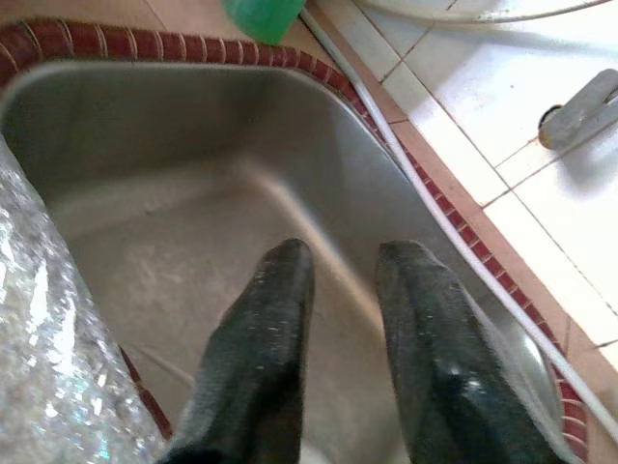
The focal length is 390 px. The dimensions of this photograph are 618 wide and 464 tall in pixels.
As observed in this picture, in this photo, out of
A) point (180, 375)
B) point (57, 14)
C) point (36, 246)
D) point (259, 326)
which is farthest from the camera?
point (180, 375)

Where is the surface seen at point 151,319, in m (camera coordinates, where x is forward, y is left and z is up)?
(0.319, 0.129, -0.076)

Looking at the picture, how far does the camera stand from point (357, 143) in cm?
39.2

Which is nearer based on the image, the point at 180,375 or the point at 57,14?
the point at 57,14

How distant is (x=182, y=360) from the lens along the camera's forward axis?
0.317 m

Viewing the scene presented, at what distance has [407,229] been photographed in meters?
0.389

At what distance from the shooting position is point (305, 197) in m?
0.443

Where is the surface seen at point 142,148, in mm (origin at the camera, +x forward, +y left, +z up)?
(307, 132, 63)

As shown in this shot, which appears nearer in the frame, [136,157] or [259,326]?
[259,326]

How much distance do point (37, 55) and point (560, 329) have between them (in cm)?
46.3

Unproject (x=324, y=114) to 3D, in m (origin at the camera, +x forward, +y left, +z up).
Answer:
(0.391, -0.017, 0.114)

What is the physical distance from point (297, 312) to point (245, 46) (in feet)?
0.975

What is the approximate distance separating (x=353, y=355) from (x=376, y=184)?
0.587ft

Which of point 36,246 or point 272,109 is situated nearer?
point 36,246

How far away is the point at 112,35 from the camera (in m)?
0.224

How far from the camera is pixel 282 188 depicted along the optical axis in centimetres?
44.4

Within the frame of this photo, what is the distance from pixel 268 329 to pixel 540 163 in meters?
0.412

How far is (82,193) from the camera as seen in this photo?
0.303 m

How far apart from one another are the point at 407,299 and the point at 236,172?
1.223 feet

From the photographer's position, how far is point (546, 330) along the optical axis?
0.359 meters

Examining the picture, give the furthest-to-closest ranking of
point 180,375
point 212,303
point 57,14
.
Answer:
point 212,303 > point 180,375 > point 57,14

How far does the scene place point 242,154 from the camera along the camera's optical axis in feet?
1.358
